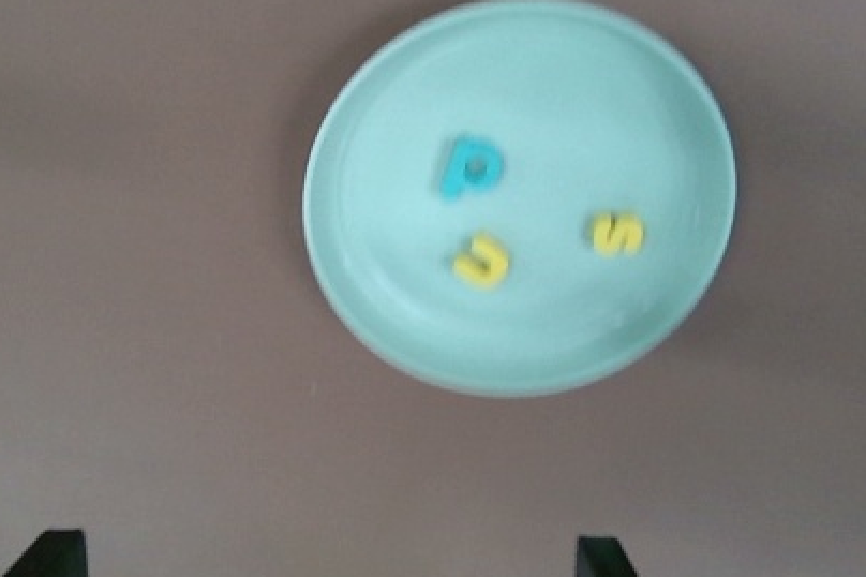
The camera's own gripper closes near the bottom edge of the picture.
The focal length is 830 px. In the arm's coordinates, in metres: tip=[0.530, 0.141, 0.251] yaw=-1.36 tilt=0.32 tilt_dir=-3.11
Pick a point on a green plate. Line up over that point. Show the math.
Green plate: at (369, 273)
Going straight down, the gripper lands at: (395, 152)
Gap right in the picture ≈ -0.014 m
Gap up in the picture ≈ -0.064 m
Picture right, in the arm's axes = (cos(yaw), sin(yaw)) = (cos(-1.36), sin(-1.36)) = (0.209, -0.978)
Picture up, in the arm's axes = (-sin(yaw), cos(yaw)) = (0.978, 0.209)
Move = gap right × picture right + gap up × picture up = -0.014 × (0.209, -0.978) + (-0.064) × (0.978, 0.209) = (-0.066, 0.000) m
Goal = tip + move = (0.530, 0.141) + (-0.066, 0.000) = (0.464, 0.141) m
Distance to move = √((-0.066)² + 0.000²) = 0.066 m
Already lined up (within 0.02 m)? 0.066 ≥ 0.02, so no
